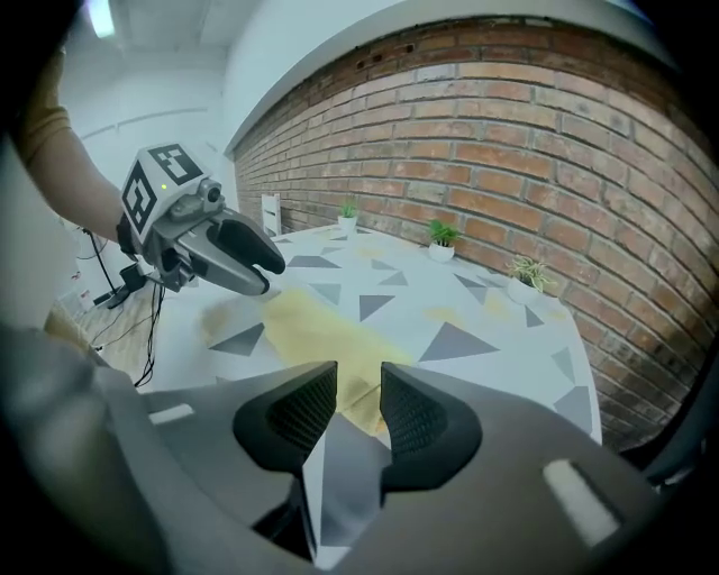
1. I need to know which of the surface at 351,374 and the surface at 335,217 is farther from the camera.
the surface at 335,217
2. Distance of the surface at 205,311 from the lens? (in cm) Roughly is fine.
20 centimeters
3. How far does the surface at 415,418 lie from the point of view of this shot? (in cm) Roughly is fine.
7 centimeters
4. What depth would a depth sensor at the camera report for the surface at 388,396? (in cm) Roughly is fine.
10 centimeters
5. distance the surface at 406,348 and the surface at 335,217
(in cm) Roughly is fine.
66 centimeters
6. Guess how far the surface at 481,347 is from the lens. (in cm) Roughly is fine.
18 centimeters
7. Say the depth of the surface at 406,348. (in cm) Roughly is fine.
18 centimeters
